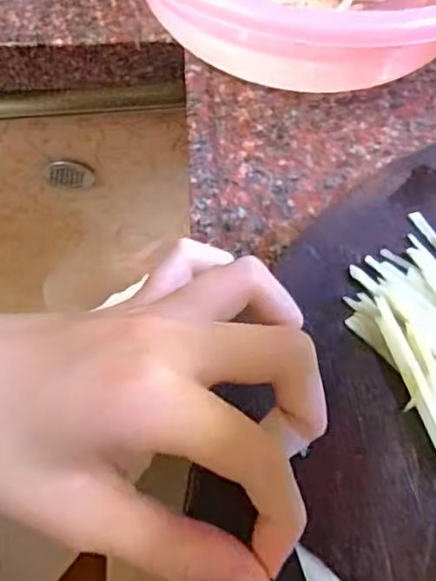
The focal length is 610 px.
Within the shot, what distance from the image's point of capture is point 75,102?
1.306ft

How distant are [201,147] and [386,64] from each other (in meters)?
0.100

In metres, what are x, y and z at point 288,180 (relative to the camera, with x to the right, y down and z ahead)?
(0.035, -0.056, 0.297)

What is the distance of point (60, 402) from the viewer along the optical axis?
6.56 inches

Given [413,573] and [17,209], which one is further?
[17,209]

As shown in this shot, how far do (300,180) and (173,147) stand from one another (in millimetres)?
192

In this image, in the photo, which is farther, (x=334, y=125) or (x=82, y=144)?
(x=82, y=144)

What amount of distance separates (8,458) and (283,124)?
206mm

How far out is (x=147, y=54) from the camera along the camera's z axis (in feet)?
1.092

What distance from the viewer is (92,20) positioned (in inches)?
13.18

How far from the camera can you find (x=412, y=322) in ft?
0.704

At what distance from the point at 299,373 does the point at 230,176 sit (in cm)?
13.9

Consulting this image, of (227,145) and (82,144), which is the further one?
(82,144)

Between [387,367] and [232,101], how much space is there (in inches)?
6.54

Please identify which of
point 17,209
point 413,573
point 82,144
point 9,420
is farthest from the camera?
point 17,209

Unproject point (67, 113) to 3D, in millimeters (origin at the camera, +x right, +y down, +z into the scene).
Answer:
(-105, -124, 410)

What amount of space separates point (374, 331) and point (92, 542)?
10.9cm

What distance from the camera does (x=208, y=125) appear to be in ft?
0.993

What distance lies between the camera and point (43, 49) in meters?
0.327

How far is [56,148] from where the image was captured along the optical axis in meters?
0.450

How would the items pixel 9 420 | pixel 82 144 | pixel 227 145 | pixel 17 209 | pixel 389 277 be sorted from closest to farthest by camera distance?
1. pixel 9 420
2. pixel 389 277
3. pixel 227 145
4. pixel 82 144
5. pixel 17 209

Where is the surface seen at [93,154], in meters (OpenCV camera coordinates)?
(-0.096, -0.107, 0.461)

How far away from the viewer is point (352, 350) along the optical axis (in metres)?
0.221
